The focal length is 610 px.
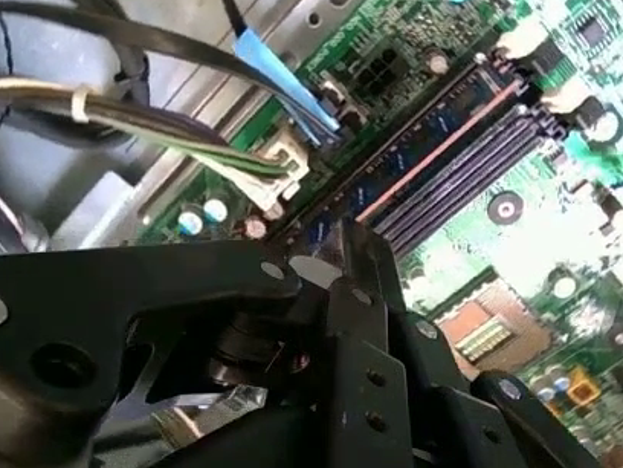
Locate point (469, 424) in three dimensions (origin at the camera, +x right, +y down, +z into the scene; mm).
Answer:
(24, 29, 89)

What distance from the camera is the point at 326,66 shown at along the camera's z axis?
18.3cm

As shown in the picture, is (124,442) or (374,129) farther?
(124,442)

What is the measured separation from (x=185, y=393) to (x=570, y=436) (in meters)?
0.071

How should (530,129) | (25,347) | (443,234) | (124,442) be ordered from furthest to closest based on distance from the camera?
(124,442)
(443,234)
(530,129)
(25,347)

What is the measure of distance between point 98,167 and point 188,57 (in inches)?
3.14

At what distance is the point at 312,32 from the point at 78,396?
147 mm

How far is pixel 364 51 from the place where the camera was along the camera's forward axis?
0.181 m

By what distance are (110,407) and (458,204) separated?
0.149 m

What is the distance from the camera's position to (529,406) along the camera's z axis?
11.3 cm

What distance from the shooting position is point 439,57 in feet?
0.560

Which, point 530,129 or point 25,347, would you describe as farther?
point 530,129

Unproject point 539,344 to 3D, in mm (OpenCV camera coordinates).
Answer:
(88, 42, 226)

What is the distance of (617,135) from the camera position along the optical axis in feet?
0.624

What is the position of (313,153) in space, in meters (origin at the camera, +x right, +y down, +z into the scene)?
(0.001, -0.024, 0.186)

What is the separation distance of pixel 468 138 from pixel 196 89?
0.287ft

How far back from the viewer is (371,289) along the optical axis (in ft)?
0.441

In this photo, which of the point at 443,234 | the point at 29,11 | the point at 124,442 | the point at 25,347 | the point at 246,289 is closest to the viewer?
the point at 25,347

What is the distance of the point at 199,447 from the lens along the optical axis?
7.3 cm

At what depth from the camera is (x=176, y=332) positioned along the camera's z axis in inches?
3.88

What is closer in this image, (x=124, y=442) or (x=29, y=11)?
(x=29, y=11)

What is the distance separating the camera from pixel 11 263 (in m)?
0.080

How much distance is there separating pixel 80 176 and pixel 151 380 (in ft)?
0.443
